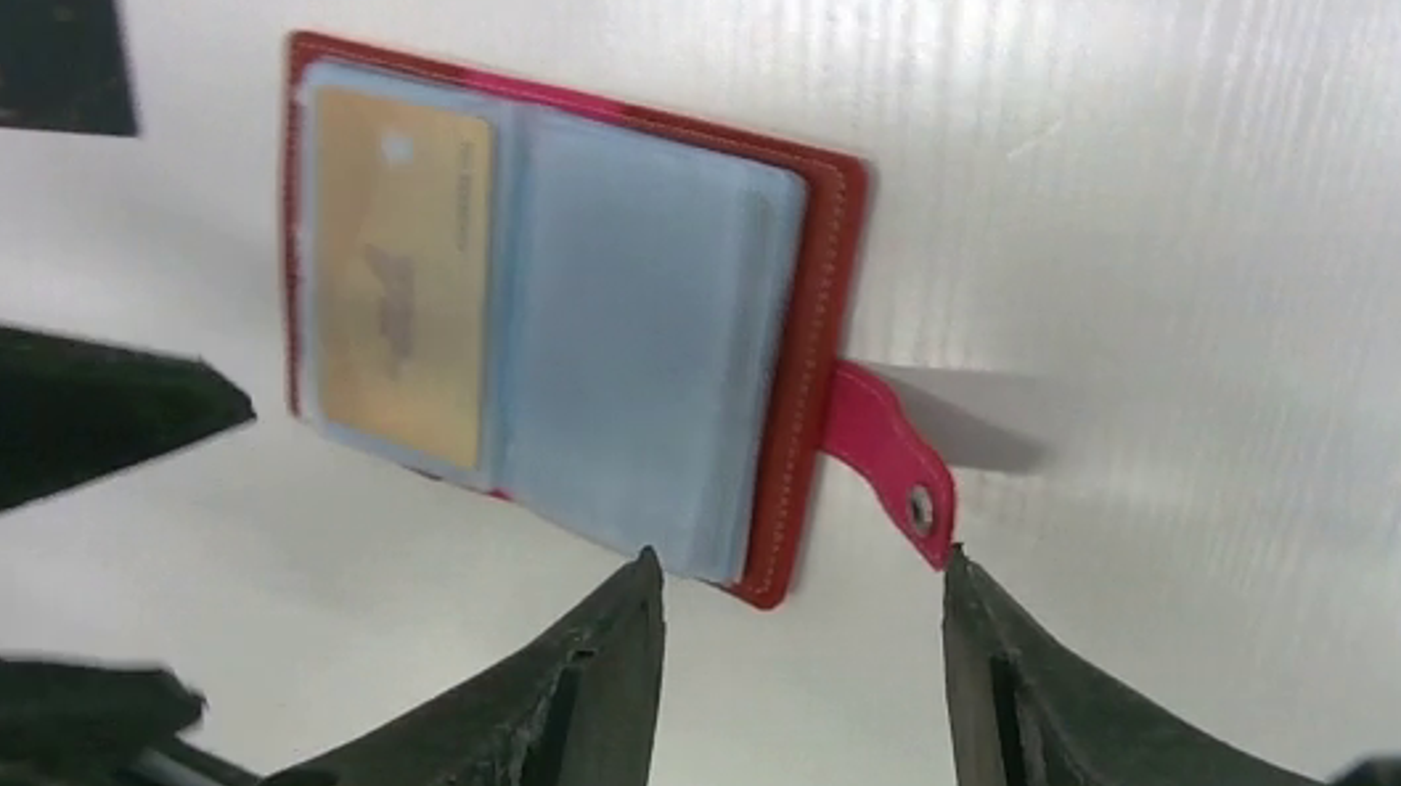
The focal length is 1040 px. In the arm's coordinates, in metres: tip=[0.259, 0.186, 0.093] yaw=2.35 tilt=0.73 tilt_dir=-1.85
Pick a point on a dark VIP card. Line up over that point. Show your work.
Dark VIP card: pixel (56, 46)
Spot straight below the gripper: (918, 496)
Gap right in the image ≈ -0.267 m
Gap up in the image ≈ 0.098 m
Image right, in the arm's axes = (cos(yaw), sin(yaw)) = (cos(2.35), sin(2.35)) = (-0.703, 0.711)
Image up, in the arm's axes = (-sin(yaw), cos(yaw)) = (-0.711, -0.703)
Move = gap right × image right + gap up × image up = -0.267 × (-0.703, 0.711) + 0.098 × (-0.711, -0.703) = (0.118, -0.259) m
Goal = tip + move = (0.259, 0.186) + (0.118, -0.259) = (0.377, -0.073) m
Distance to move = √(0.118² + (-0.259)²) = 0.285 m
Lined up before the move (within 0.02 m)? 0.285 ≥ 0.02, so no
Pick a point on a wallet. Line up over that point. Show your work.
Wallet: pixel (568, 300)
Spot straight below the gripper: (918, 496)
Gap right in the image ≈ -0.088 m
Gap up in the image ≈ 0.032 m
Image right, in the arm's axes = (cos(yaw), sin(yaw)) = (cos(2.35), sin(2.35)) = (-0.703, 0.711)
Image up, in the arm's axes = (-sin(yaw), cos(yaw)) = (-0.711, -0.703)
Move = gap right × image right + gap up × image up = -0.088 × (-0.703, 0.711) + 0.032 × (-0.711, -0.703) = (0.039, -0.085) m
Goal = tip + move = (0.259, 0.186) + (0.039, -0.085) = (0.298, 0.101) m
Distance to move = √(0.039² + (-0.085)²) = 0.094 m
Lined up before the move (within 0.02 m)? 0.094 ≥ 0.02, so no
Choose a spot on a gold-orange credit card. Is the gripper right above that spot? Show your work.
Gold-orange credit card: pixel (403, 168)
Spot straight below the gripper: (918, 496)
Gap right in the image ≈ -0.132 m
Gap up in the image ≈ 0.061 m
Image right, in the arm's axes = (cos(yaw), sin(yaw)) = (cos(2.35), sin(2.35)) = (-0.703, 0.711)
Image up, in the arm's axes = (-sin(yaw), cos(yaw)) = (-0.711, -0.703)
Move = gap right × image right + gap up × image up = -0.132 × (-0.703, 0.711) + 0.061 × (-0.711, -0.703) = (0.049, -0.137) m
Goal = tip + move = (0.259, 0.186) + (0.049, -0.137) = (0.308, 0.049) m
Distance to move = √(0.049² + (-0.137)²) = 0.145 m
Lined up (within 0.02 m)? 0.145 ≥ 0.02, so no
